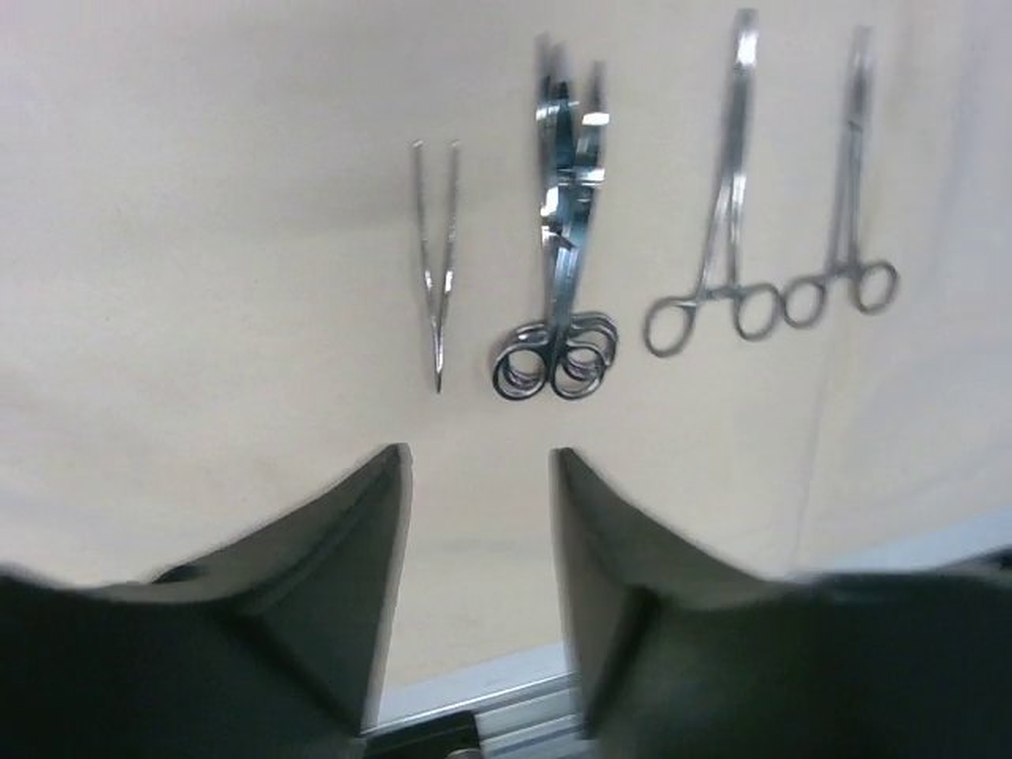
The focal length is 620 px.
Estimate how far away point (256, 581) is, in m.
0.070
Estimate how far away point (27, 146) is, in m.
0.194
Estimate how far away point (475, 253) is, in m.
0.246
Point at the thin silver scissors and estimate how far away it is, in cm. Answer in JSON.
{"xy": [571, 347], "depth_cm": 27.0}
